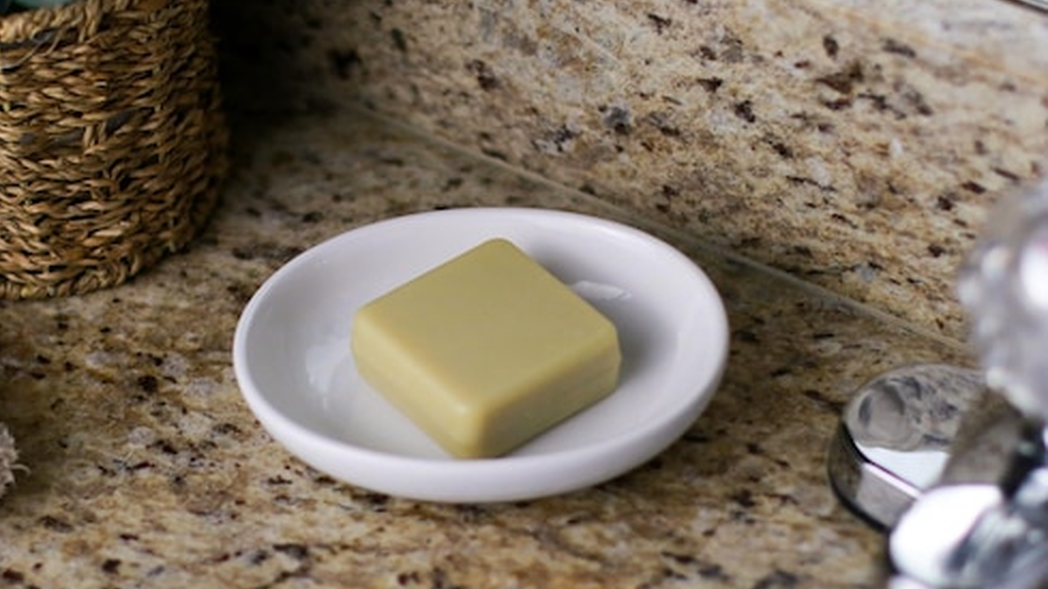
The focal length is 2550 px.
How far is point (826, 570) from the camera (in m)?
0.69
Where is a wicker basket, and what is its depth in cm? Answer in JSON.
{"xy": [39, 133], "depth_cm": 73.8}
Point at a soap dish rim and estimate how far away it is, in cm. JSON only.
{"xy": [508, 465], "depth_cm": 68.1}
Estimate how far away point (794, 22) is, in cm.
72.4
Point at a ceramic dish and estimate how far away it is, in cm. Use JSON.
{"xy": [397, 448], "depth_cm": 71.7}
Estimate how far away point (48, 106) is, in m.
0.73
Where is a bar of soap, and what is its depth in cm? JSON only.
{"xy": [485, 350], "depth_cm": 70.6}
